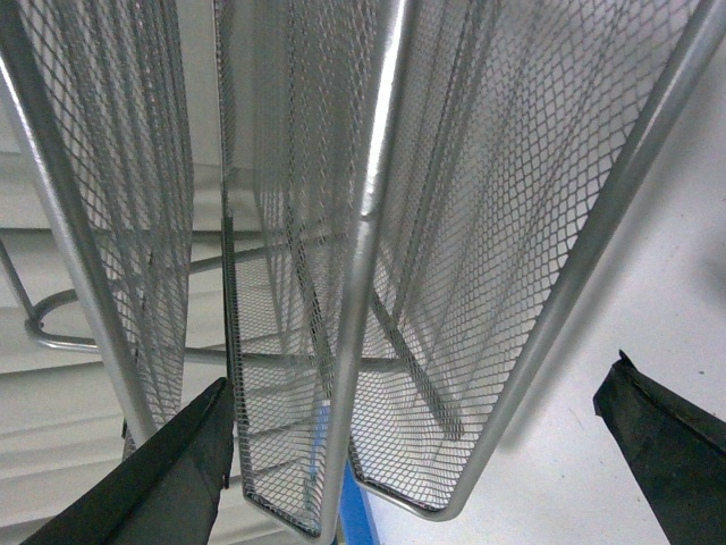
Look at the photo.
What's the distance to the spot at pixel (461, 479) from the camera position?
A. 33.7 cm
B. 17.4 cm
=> B.
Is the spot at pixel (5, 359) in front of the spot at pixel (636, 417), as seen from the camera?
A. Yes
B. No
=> B.
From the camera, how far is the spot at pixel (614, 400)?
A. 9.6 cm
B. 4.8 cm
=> A.
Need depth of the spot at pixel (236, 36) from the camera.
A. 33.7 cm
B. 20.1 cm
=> A.
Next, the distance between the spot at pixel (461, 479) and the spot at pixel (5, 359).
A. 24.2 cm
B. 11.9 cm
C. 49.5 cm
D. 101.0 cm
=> C.
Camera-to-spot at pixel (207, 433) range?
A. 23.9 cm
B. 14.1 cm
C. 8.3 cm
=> C.
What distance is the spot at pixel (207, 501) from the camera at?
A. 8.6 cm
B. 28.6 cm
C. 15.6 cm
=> A.
